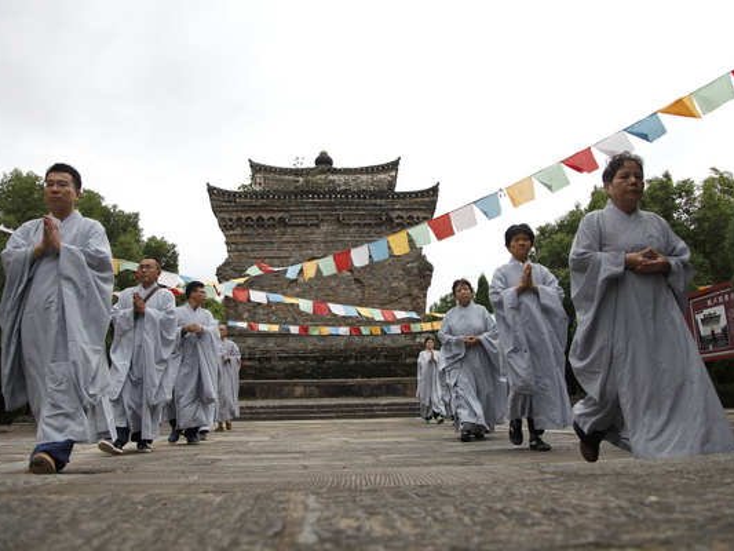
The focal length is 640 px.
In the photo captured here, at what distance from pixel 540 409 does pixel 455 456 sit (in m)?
1.29

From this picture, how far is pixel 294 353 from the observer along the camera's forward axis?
23672 mm

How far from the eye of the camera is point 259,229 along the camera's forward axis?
28.1 meters

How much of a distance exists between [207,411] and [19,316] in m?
3.87

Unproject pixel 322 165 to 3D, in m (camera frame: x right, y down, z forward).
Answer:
(-2.31, -5.74, 33.35)

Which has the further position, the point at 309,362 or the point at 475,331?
the point at 309,362

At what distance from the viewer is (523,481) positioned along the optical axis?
2.21 metres

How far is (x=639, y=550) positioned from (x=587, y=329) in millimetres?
2864

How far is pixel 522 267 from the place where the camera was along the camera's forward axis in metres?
6.22

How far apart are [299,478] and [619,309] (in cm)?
217

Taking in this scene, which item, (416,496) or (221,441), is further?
(221,441)

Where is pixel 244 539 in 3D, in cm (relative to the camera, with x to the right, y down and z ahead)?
(-26, 56, 135)

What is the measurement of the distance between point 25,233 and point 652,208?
22481 millimetres

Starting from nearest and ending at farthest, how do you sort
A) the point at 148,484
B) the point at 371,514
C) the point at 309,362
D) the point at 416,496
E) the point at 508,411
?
the point at 371,514 < the point at 416,496 < the point at 148,484 < the point at 508,411 < the point at 309,362

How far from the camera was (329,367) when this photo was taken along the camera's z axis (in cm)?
2330

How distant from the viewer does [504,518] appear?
1.47m

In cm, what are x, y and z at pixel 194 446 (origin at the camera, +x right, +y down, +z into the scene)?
(-186, 185, 684)

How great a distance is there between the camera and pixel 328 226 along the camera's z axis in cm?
2864

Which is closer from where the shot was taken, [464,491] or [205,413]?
[464,491]

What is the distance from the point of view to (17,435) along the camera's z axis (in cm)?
966

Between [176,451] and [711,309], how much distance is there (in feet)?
36.1

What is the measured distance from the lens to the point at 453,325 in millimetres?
7466

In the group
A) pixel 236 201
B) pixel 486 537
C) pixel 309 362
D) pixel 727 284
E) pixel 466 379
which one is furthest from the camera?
pixel 236 201
